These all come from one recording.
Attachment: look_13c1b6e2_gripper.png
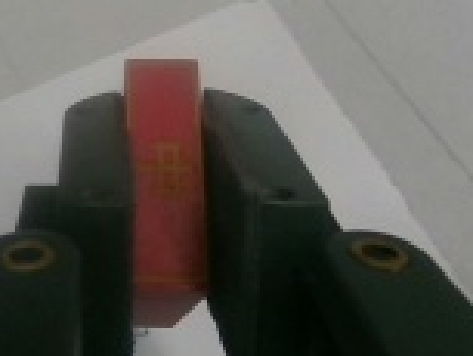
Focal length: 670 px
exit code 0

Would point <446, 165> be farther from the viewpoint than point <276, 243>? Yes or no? yes
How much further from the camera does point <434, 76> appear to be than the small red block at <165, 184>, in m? 0.103
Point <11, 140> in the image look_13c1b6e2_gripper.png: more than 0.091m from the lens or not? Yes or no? yes
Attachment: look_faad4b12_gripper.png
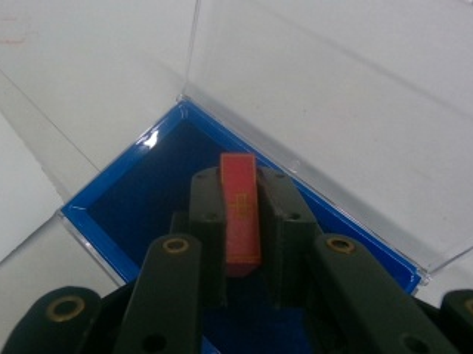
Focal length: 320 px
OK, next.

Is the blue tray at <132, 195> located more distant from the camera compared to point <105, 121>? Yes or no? no
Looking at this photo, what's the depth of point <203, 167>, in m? 0.151
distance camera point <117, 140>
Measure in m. 0.175
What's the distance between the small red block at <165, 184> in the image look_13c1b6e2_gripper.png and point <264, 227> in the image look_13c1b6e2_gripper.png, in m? 0.021
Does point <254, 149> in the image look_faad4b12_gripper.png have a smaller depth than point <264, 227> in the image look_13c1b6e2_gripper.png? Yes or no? no
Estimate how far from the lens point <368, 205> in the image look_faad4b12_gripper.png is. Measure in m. 0.159
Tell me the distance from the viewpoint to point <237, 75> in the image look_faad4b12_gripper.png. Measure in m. 0.193
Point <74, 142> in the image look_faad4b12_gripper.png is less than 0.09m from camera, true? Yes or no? no
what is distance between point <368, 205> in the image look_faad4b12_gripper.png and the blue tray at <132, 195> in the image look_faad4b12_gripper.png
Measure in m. 0.112
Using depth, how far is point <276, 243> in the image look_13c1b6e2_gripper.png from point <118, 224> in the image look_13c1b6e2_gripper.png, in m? 0.018
